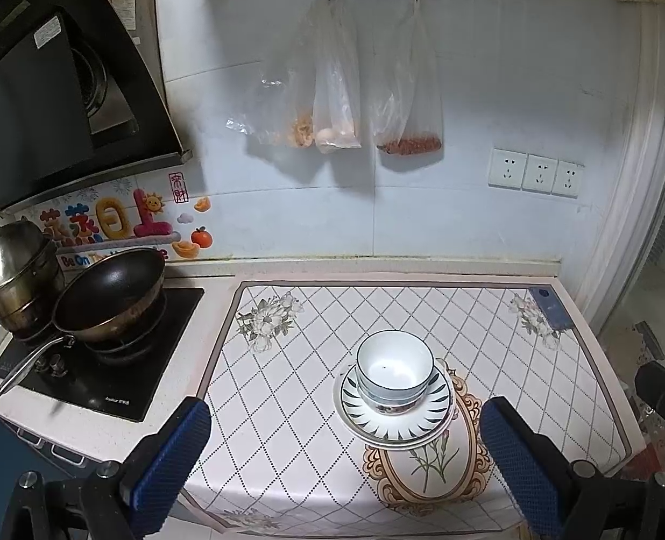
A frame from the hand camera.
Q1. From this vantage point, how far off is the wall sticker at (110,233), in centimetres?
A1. 83.4 cm

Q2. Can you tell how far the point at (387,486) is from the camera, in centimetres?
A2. 41.4 cm

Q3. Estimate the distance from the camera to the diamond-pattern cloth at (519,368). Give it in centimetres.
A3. 57.5 cm

